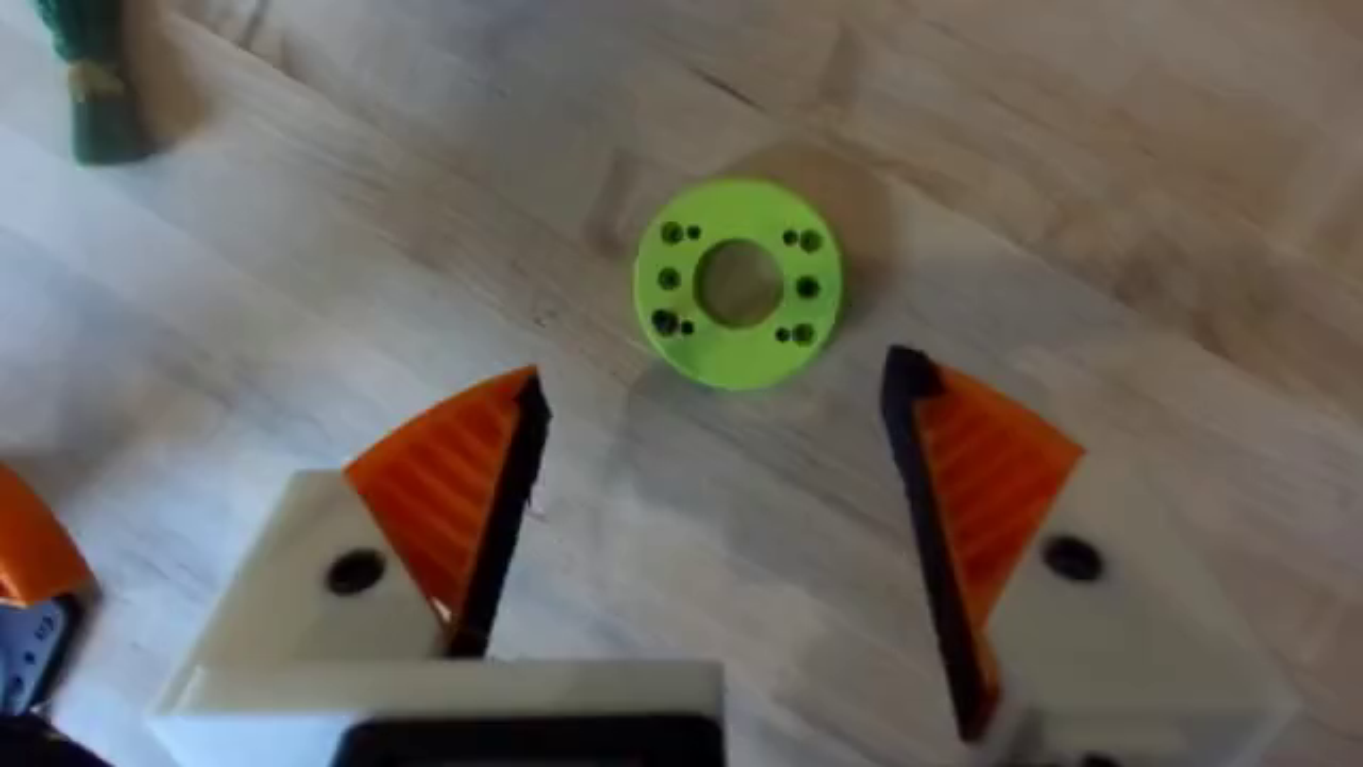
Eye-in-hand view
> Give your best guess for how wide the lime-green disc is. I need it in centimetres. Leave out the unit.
8.5
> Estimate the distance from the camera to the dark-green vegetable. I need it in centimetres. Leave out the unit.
35.6
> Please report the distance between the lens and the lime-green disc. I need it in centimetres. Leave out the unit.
33.4
